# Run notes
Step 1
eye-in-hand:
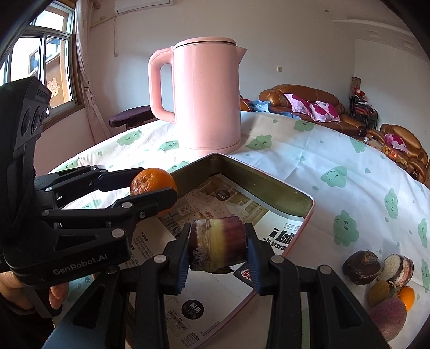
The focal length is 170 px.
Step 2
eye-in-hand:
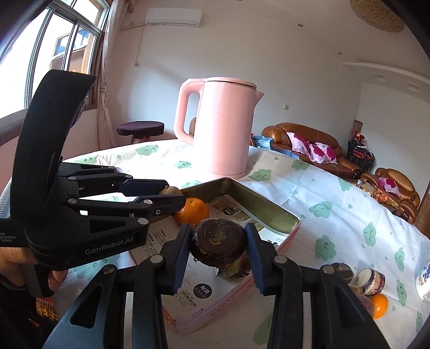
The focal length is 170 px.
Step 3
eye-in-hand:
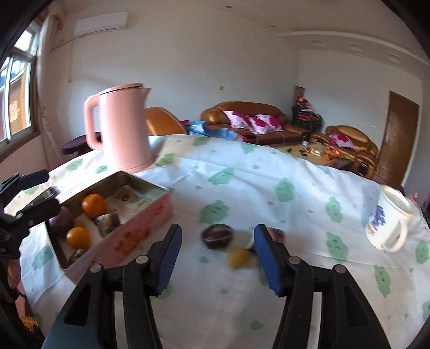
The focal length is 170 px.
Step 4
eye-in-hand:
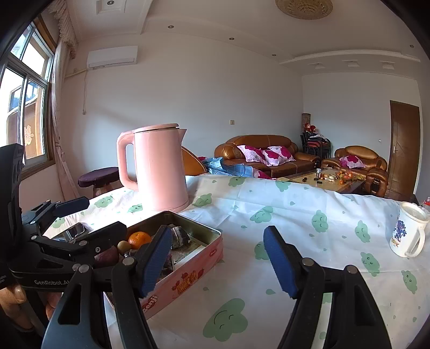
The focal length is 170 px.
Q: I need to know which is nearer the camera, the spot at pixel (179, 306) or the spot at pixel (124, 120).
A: The spot at pixel (179, 306)
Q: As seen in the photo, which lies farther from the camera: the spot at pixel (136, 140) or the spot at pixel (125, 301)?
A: The spot at pixel (136, 140)
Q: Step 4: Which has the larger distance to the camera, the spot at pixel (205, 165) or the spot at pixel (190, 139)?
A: The spot at pixel (190, 139)
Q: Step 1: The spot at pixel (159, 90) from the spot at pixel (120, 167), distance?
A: Around 18.1 cm
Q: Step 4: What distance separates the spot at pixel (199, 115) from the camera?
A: Around 261.0 cm
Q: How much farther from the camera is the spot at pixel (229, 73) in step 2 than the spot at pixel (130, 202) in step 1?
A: 199.6 cm
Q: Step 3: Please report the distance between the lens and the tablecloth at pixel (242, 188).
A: Around 34.5 cm
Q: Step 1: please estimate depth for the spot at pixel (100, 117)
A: Around 163.3 cm
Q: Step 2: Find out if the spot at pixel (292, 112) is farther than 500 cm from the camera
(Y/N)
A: N
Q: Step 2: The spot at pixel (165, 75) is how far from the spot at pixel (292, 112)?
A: Around 226.7 cm
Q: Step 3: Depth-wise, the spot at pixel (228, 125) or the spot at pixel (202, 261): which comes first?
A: The spot at pixel (202, 261)
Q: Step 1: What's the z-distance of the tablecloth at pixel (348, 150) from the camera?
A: Around 25.4 cm
